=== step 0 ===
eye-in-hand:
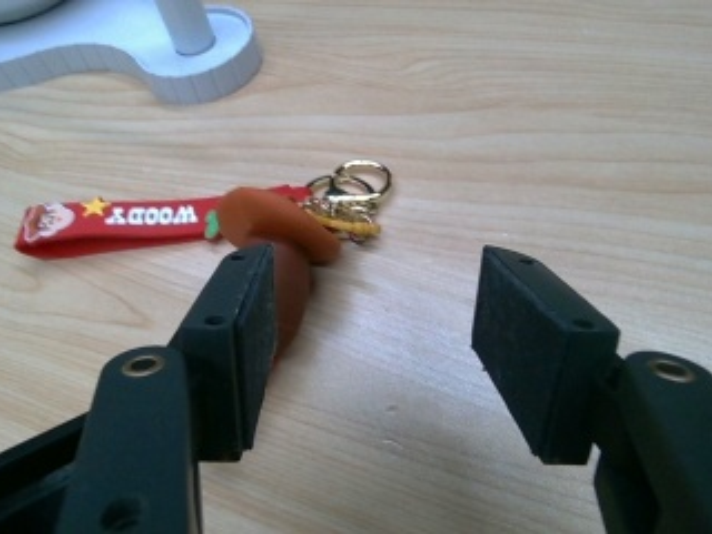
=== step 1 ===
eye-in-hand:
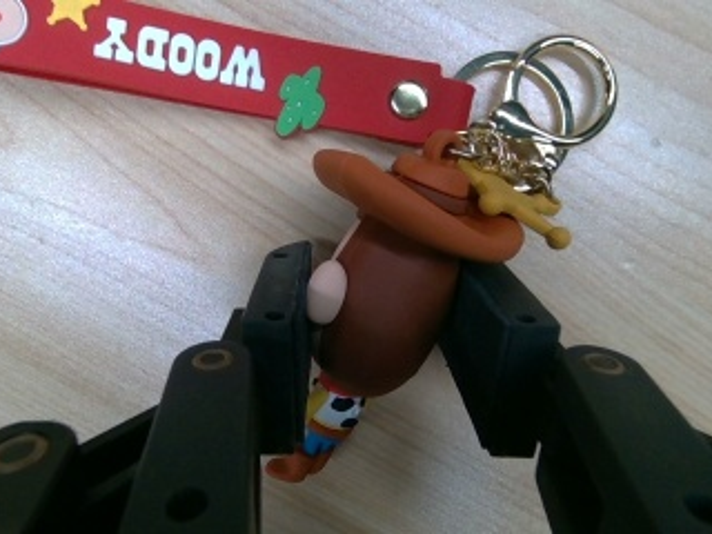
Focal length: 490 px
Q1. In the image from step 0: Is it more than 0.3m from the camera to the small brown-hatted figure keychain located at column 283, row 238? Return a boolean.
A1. false

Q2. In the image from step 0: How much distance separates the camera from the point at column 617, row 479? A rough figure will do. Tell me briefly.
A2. The depth is 0.07m.

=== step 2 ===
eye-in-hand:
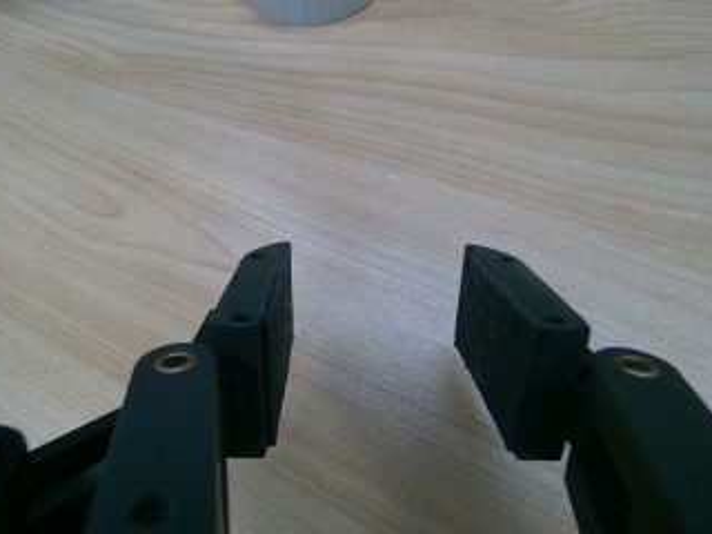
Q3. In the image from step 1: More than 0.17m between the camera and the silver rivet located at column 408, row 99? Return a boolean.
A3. false

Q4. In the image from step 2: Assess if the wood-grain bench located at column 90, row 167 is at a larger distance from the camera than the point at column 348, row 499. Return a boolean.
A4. true

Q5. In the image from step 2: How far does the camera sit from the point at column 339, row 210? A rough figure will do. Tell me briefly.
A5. Maybe 0.14m.

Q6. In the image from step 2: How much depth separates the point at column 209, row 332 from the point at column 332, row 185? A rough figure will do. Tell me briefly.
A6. About 0.08m.

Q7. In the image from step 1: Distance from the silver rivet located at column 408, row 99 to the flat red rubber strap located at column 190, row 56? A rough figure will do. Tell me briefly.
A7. I get 0.04m.

